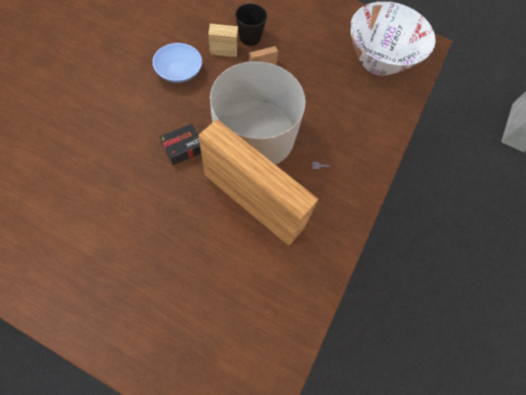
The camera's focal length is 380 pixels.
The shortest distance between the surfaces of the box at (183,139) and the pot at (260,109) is 3 cm.
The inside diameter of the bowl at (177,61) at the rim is 12 cm.
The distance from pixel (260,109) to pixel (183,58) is 25 cm.
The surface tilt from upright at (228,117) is 90°.
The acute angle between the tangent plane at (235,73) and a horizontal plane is 90°.
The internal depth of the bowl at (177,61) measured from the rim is 4 cm.
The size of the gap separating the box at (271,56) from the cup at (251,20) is 5 cm.
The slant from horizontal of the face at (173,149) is 0°.
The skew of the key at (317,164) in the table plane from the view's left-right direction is 1°.
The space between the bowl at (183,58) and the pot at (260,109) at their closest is 11 cm.
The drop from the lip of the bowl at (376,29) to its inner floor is 10 cm.
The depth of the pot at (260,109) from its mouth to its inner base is 13 cm.
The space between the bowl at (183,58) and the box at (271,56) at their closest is 12 cm.
